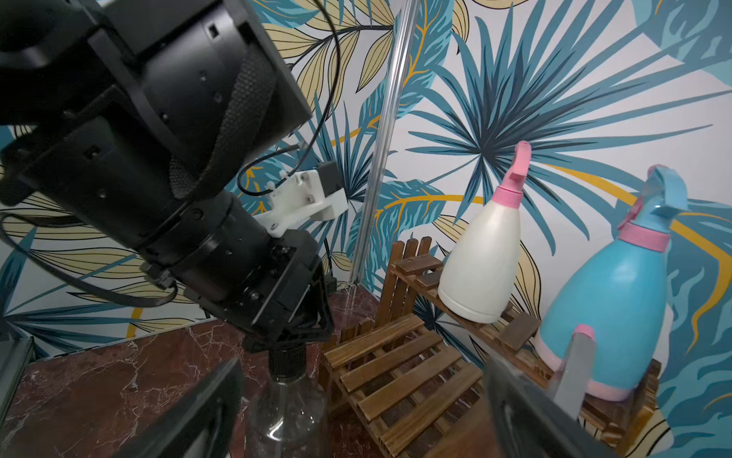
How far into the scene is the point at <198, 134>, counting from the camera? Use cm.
11 centimeters

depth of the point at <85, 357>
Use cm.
46 centimeters

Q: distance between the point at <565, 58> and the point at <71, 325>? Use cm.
102 centimeters

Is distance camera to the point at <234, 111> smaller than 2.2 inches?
No

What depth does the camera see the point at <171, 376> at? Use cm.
46 centimeters

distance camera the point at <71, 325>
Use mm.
497 millimeters

